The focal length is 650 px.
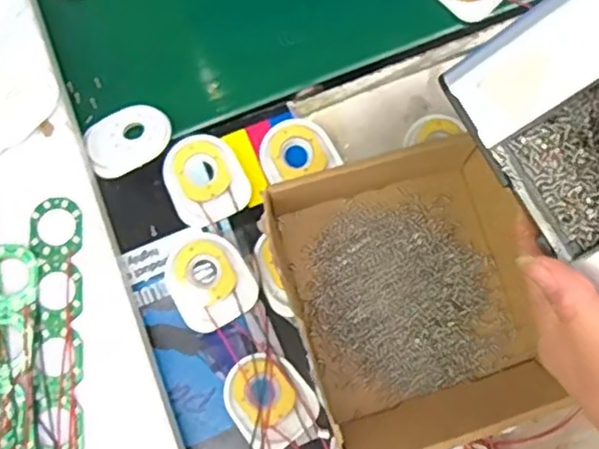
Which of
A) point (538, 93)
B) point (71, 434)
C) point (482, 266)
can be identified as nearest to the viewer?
point (538, 93)

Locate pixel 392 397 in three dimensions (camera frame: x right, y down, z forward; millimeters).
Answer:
(57, 105, 395)

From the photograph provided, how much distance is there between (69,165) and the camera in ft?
1.337

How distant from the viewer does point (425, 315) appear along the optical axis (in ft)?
1.315

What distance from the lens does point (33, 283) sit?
0.386 meters

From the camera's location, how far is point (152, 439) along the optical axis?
373 millimetres

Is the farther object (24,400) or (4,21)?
(4,21)

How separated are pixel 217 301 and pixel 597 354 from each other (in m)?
0.233

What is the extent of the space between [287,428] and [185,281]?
11.0 centimetres

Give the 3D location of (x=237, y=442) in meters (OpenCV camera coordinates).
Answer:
(-0.039, 0.135, 0.405)

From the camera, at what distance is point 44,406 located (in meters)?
0.372

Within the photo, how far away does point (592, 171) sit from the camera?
31.1cm

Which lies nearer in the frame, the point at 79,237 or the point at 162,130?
the point at 79,237

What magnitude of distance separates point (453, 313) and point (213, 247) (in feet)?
0.508

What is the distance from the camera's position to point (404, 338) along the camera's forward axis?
39.9cm

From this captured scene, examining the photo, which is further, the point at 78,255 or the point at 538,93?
the point at 78,255

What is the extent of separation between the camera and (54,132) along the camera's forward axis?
1.352 ft

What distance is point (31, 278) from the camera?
386mm

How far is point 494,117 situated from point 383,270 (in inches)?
5.96

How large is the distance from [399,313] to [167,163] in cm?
17.7

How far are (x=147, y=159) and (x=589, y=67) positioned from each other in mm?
273

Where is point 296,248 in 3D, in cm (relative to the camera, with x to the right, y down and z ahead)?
(-0.2, 1.6, 41.9)

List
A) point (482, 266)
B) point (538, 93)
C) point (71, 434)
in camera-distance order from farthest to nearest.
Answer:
point (482, 266) → point (71, 434) → point (538, 93)
